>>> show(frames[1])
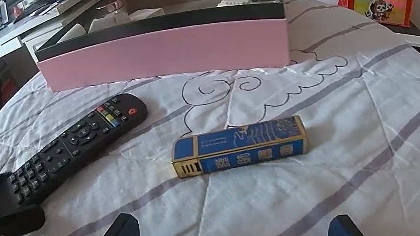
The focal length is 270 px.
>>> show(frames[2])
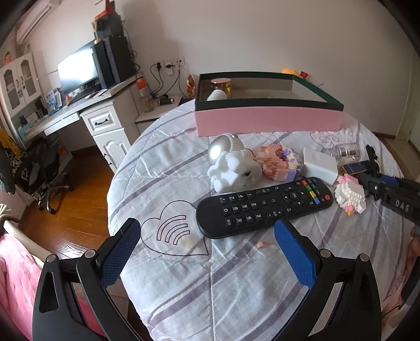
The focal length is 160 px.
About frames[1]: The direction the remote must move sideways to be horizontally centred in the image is right.
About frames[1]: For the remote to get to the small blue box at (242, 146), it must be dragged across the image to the right.
